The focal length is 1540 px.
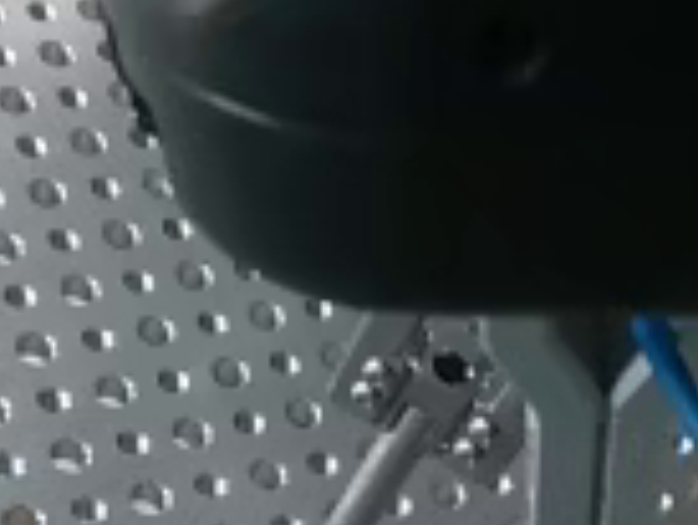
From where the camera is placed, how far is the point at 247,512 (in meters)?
0.353

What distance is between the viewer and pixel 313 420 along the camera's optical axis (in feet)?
1.230

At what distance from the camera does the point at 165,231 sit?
397mm

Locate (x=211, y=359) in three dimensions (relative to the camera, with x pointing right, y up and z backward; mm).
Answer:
(-33, -23, -374)

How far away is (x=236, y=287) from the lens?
38.8 cm

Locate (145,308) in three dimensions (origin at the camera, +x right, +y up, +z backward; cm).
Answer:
(-4.9, -1.1, -37.7)

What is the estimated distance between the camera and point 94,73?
415mm

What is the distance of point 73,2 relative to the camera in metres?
0.427

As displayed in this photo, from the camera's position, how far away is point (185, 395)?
0.367 metres

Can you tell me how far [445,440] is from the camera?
250 mm

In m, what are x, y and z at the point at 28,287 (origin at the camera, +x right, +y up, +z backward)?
(-0.075, -0.006, -0.372)

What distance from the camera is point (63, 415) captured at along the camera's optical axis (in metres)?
0.355
